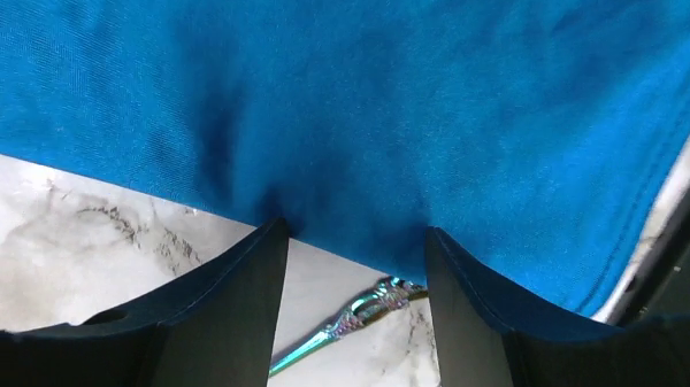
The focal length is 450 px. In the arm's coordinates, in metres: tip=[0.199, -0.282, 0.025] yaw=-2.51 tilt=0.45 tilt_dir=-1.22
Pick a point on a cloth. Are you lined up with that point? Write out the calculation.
Cloth: pixel (372, 71)
Spot straight below the gripper: (349, 226)
Gap right in the picture ≈ 0.008 m
Gap up in the picture ≈ 0.052 m
Picture right, in the arm's axes = (cos(yaw), sin(yaw)) = (cos(-2.51), sin(-2.51)) = (-0.807, -0.590)
Picture up, in the arm's axes = (-sin(yaw), cos(yaw)) = (0.590, -0.807)
Move = gap right * picture right + gap up * picture up = 0.008 * (-0.807, -0.590) + 0.052 * (0.590, -0.807) = (0.024, -0.047) m
Target = tip + move = (0.199, -0.282) + (0.024, -0.047) = (0.223, -0.329) m
Distance to move = sqrt(0.024^2 + (-0.047)^2) = 0.053 m
Lined up (within 0.02 m)? 0.053 >= 0.02, so no
